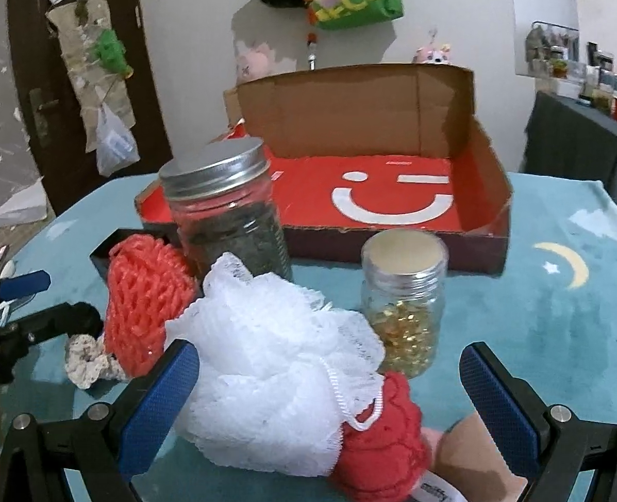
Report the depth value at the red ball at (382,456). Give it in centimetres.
Roughly 10.8 cm
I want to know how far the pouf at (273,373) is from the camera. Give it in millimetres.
Roughly 103 mm
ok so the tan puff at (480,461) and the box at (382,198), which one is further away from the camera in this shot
The box
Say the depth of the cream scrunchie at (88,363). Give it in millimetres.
Roughly 167 mm
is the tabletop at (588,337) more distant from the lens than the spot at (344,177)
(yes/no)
No
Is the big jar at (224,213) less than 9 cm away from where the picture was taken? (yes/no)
No
